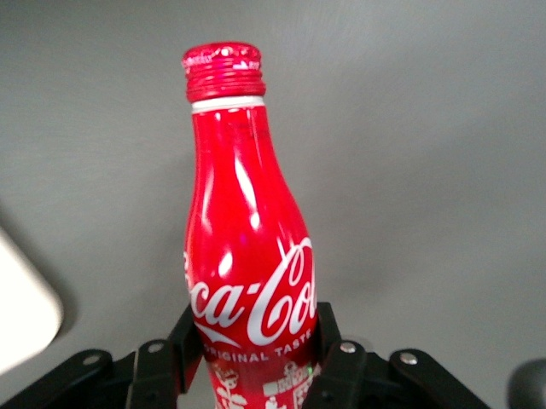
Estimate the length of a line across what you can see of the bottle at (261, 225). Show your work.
Physical size ≈ 4.2 cm
Edges: (187, 231), (303, 222)
Apparent size = √((303 - 187)² + (231 - 222)²) = 116 px
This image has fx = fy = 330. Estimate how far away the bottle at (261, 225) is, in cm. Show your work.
Depth = focal length · physical size / apparent size = 330 · 4.2 / 116 = 11.9 cm
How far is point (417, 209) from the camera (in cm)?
28.5
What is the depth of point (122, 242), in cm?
26.5
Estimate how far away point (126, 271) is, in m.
0.27
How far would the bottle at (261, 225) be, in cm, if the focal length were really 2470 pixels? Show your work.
Depth = focal length · physical size / apparent size = 2470 · 4.2 / 116 = 89.4 cm
